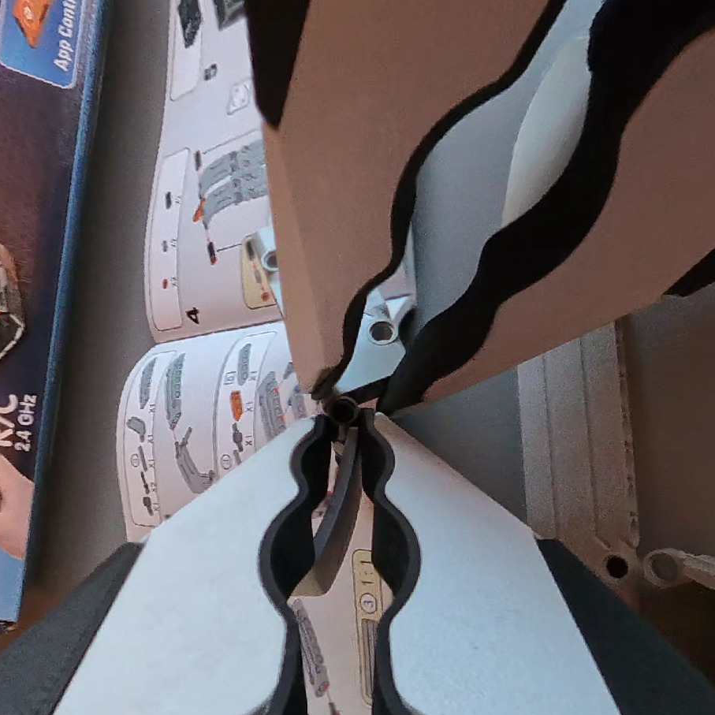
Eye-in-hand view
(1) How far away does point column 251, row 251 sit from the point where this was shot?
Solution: roughly 0.229 m
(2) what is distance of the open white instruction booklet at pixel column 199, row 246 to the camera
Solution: roughly 0.247 m
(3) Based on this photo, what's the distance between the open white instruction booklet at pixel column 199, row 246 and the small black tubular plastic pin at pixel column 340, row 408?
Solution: roughly 0.129 m
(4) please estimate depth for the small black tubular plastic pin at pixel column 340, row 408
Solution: roughly 0.141 m
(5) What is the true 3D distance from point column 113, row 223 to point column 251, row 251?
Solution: roughly 0.106 m
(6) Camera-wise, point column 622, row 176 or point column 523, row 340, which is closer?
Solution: point column 622, row 176
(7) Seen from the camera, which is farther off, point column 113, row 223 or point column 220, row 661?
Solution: point column 113, row 223
